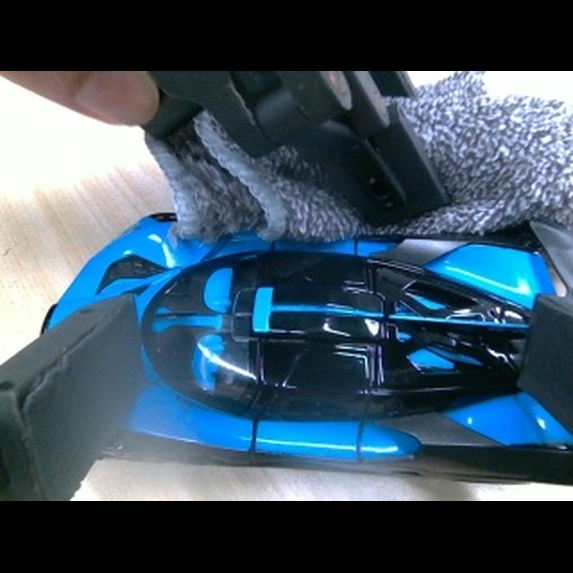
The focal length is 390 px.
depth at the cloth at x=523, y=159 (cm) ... 10
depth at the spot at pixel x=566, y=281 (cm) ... 9
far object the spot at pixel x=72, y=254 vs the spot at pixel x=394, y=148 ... spot at pixel x=72, y=254
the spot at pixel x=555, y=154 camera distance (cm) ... 10
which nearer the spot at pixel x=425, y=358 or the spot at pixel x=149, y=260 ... spot at pixel x=425, y=358
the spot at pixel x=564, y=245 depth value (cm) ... 10
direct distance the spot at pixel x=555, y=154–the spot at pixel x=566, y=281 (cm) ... 3
